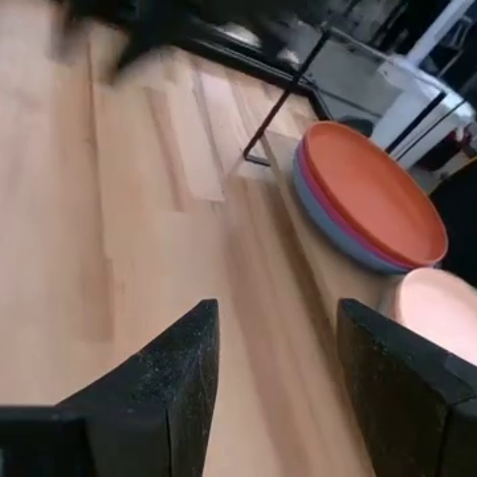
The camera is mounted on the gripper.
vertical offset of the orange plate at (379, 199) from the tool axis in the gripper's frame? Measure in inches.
2.9 inches down

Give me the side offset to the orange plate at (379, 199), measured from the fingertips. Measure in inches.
5.8 inches to the right

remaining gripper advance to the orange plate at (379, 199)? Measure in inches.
15.3 inches

